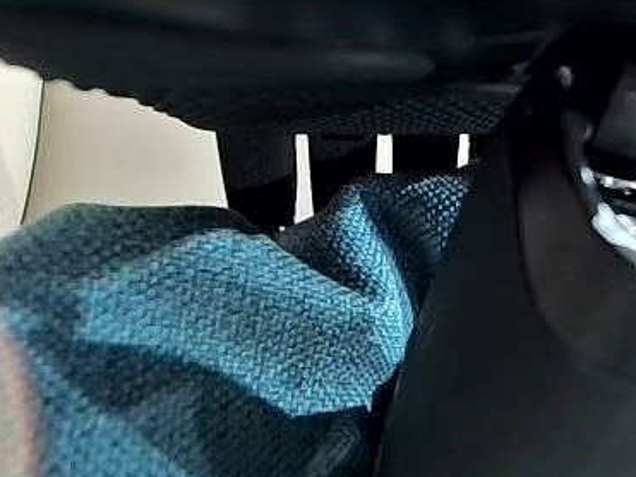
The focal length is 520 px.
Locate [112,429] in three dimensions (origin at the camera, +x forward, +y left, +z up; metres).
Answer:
(0.093, 0.032, -0.030)

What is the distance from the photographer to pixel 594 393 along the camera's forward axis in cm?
7.6

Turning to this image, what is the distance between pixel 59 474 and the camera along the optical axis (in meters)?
0.090

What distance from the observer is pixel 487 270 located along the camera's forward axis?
0.267ft

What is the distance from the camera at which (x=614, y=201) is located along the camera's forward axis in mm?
69

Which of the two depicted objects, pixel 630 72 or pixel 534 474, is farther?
pixel 534 474

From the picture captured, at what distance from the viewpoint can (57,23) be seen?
7.0 cm

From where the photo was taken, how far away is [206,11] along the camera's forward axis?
6.4 centimetres

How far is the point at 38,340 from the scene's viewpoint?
0.096m

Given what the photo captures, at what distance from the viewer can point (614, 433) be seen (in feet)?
0.255

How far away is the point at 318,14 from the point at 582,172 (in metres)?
0.040

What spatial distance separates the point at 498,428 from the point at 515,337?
1.7 cm

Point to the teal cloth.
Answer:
[141, 410]

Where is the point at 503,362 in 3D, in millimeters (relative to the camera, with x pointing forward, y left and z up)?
(82, -30, -20)

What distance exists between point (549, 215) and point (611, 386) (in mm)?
28

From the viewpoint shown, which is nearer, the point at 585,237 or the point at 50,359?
the point at 585,237

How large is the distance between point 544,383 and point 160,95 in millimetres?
73
